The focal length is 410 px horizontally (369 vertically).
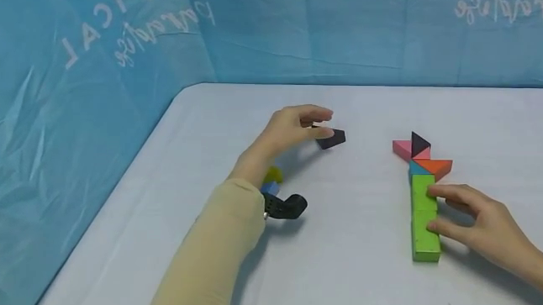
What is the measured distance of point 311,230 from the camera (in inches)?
21.75

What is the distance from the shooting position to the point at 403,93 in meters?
0.744

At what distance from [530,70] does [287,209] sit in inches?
20.46

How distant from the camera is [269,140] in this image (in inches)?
21.38

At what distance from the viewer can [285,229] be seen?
56.5 centimetres

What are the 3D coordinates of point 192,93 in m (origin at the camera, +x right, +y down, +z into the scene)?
(-0.146, -0.125, 0.798)

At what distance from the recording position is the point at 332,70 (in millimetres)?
749

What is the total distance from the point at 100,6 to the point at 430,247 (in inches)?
22.09

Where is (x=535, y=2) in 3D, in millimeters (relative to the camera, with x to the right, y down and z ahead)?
(419, -264, 563)

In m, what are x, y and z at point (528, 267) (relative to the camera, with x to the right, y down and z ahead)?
(0.261, 0.132, 0.398)

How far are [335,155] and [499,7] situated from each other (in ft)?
1.250

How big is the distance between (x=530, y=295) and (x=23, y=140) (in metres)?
0.573

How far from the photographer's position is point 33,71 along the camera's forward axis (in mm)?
486

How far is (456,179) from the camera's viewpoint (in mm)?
552

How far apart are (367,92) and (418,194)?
11.37 inches

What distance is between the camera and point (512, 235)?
0.418 m

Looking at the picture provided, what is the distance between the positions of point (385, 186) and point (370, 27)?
1.008ft

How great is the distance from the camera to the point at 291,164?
0.635m
